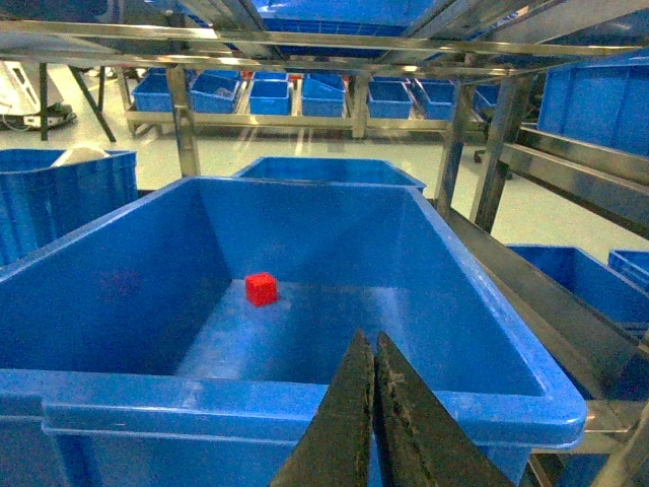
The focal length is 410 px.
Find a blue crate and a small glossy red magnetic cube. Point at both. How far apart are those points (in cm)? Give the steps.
Blue crate: pixel (186, 400), depth ≈ 17.3 cm
Small glossy red magnetic cube: pixel (260, 284), depth ≈ 58.4 cm
Offset across the image ≈ 4.6 cm
Depth offset = 58.4 − 17.3 = 41.1 cm
Total distance = √(offset across the image² + depth offset²) = √(4.6² + 41.1²) = 41.4 cm
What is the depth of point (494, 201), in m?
1.01
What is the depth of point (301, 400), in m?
0.18
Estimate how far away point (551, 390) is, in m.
0.19
